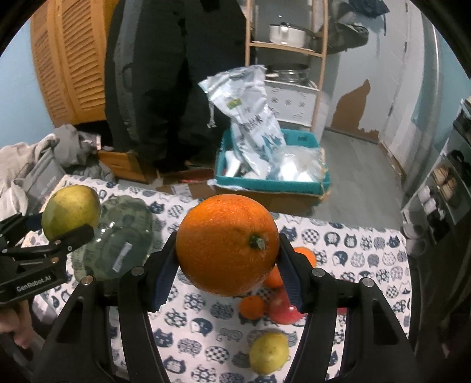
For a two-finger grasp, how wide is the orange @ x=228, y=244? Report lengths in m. 0.056 m
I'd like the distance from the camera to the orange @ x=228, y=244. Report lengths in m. 0.083 m
